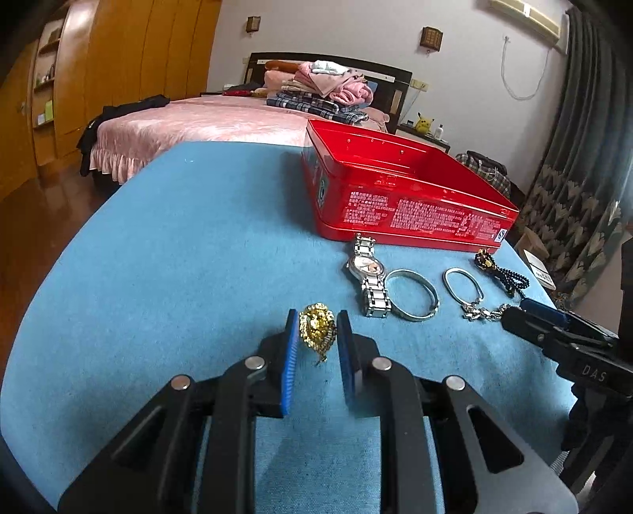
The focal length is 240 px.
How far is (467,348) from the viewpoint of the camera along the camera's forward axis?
14.1 cm

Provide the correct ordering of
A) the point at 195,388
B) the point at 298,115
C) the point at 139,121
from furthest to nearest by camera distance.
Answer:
1. the point at 298,115
2. the point at 139,121
3. the point at 195,388

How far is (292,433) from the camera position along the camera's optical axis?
0.089 metres

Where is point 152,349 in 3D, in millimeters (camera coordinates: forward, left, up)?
(103, 89, -49)

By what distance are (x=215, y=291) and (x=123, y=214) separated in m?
0.151

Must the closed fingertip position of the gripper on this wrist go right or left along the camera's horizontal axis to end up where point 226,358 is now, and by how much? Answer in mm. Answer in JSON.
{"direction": "left", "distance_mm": 47}

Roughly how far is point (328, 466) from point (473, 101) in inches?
101.74

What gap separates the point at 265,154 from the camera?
35.9 centimetres

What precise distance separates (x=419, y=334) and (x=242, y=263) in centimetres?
13.1

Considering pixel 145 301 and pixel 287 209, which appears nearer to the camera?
pixel 145 301

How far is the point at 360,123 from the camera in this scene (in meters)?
1.382

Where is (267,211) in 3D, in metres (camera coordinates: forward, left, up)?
(0.224, 0.048, 0.045)

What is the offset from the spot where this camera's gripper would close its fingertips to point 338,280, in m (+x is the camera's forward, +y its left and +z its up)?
(0.042, -0.015, 0.020)

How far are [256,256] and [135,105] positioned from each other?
1.797 m

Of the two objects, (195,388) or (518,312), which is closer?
(195,388)

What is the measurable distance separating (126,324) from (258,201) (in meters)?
0.170

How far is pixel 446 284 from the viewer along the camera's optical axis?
18.8 cm

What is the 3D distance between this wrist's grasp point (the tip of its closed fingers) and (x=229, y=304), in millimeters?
55

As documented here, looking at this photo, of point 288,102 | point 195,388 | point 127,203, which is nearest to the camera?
point 195,388

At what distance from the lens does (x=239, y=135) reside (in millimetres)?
599

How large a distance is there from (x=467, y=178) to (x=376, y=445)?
367mm

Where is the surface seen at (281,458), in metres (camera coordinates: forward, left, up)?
(0.079, 0.016, -0.087)

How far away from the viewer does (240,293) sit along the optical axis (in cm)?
14.7

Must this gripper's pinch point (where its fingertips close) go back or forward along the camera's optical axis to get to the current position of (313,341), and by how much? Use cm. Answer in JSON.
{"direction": "back", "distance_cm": 1.8}

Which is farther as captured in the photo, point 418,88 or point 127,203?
point 418,88

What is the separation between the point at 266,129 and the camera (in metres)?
0.729

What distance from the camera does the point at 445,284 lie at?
0.190m
